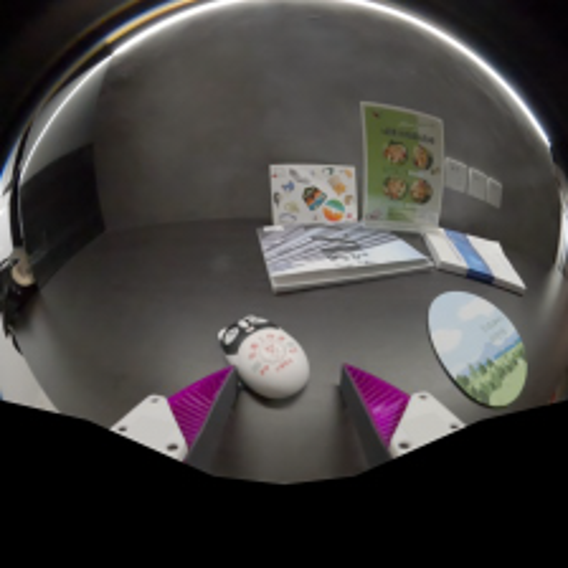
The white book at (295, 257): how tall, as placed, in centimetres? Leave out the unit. 2.5
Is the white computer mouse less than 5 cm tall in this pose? Yep.
